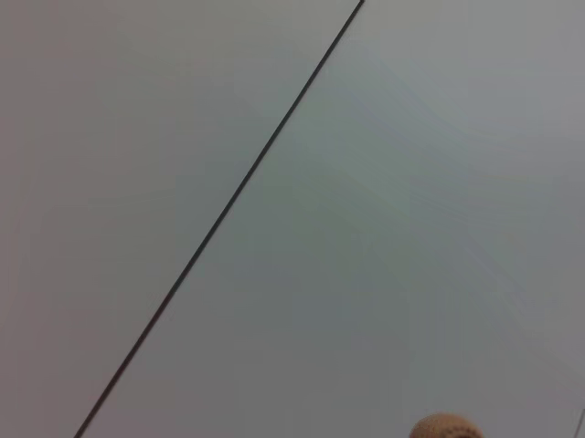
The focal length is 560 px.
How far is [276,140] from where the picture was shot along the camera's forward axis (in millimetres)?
403

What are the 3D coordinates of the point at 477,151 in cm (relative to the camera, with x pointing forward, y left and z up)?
(47.2, -16.1, 5.9)

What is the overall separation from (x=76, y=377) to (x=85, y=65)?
0.199m

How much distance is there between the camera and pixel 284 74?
16.37 inches

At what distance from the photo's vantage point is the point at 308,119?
0.414 meters

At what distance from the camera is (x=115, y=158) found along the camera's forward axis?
365mm

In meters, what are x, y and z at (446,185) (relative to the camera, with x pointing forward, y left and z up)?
(0.453, -0.130, 0.029)

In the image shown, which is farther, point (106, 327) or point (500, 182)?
point (500, 182)

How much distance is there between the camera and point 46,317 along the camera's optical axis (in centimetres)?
33.6

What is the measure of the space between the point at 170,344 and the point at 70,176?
0.123 meters

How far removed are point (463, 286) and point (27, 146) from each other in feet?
1.090

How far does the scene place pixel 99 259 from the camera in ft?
1.153

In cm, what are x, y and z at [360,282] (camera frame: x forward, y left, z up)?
(40.7, -5.4, -4.5)

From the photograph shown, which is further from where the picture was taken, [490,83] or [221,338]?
[490,83]

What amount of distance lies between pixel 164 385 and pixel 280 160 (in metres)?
0.171

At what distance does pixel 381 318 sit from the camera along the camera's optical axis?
41.0cm

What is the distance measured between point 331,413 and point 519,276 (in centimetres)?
20.9

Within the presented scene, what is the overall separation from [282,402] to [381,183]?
17.7 cm

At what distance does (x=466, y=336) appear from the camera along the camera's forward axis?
0.441m

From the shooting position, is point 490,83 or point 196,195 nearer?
point 196,195

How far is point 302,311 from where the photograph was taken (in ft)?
1.269
